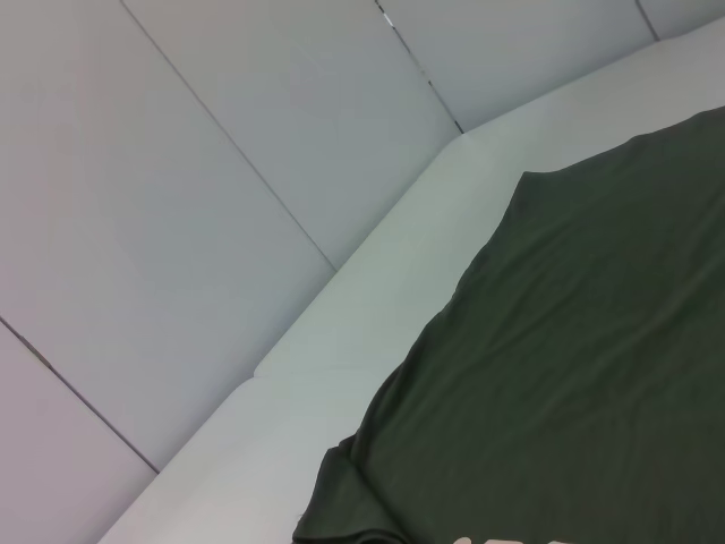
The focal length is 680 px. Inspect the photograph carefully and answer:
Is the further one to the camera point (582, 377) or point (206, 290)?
point (206, 290)

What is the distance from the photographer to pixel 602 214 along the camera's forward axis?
0.623 m

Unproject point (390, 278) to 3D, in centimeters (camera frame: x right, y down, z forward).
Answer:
(2.7, 0.5, 86.4)

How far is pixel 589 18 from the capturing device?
3.147 ft

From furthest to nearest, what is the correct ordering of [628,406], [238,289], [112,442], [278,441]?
1. [238,289]
2. [112,442]
3. [278,441]
4. [628,406]

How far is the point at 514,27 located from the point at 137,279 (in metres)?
0.653

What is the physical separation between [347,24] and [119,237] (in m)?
0.513

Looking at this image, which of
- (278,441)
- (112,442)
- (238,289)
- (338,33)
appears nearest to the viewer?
(278,441)

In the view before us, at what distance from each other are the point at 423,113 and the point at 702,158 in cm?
65.3

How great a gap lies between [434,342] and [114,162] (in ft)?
1.618

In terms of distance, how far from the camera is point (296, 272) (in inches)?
39.86

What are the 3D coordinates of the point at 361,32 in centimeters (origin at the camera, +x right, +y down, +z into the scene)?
(-1.2, -39.5, 112.5)

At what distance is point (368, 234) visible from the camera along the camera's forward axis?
43.35 inches

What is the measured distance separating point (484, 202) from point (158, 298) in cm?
43.3

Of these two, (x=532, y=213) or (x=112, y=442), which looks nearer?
(x=532, y=213)

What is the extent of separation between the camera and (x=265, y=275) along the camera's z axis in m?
0.980

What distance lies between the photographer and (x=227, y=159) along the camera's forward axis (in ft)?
3.162

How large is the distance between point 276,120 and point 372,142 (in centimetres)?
17.5

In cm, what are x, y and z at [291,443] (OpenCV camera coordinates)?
(-7.5, 16.4, 66.6)

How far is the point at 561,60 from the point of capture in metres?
1.023

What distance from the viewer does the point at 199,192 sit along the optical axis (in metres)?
0.935

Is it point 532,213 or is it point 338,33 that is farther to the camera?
point 338,33

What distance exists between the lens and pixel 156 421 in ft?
2.835
